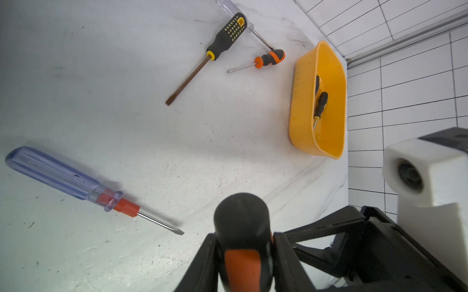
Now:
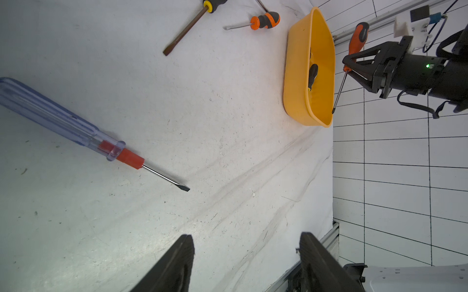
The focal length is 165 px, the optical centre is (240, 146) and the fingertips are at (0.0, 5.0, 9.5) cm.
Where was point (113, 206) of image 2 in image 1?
[109, 253]
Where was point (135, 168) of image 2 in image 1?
[131, 216]
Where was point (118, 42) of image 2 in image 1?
[124, 99]
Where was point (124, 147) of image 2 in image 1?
[122, 197]
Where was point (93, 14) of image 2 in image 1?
[103, 79]
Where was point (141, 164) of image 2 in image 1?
[137, 212]
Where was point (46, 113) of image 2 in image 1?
[54, 173]
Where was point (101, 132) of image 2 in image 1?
[101, 185]
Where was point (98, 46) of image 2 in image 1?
[105, 106]
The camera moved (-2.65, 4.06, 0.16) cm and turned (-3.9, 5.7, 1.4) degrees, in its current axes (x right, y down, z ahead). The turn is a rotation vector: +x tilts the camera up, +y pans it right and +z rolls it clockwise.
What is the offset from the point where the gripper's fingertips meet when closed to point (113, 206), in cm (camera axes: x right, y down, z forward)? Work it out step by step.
In image 1: (109, 253)
Lens distortion: small, but non-square pixels can throw off triangulation
Depth by eye ~ 16.2 cm
Right of the camera ~ -12.5 cm
Down from the camera ~ 5.6 cm
From the fingertips = (right, down, depth) - fingertips = (-12.5, 5.6, 16.2) - (0.0, 5.0, 9.5) = (-12.5, 0.6, 6.7) cm
Between the fingers? no
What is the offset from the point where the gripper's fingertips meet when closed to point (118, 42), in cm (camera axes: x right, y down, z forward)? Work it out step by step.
In image 1: (124, 99)
Lens distortion: small, but non-square pixels can throw off triangulation
Depth by eye ~ 16.5 cm
Right of the camera ~ -12.2 cm
Down from the camera ~ -9.8 cm
From the fingertips = (right, down, depth) - fingertips = (-12.2, -9.8, 16.5) - (0.0, 5.0, 9.5) = (-12.2, -14.8, 7.0) cm
Between the fingers? no
